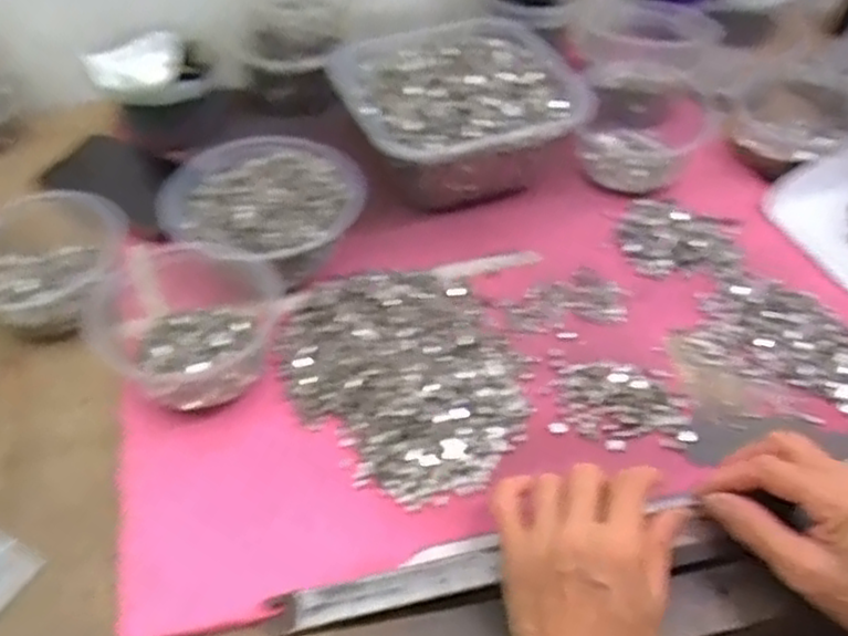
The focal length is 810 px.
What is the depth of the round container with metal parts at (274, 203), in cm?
60.2
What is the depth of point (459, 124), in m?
0.638
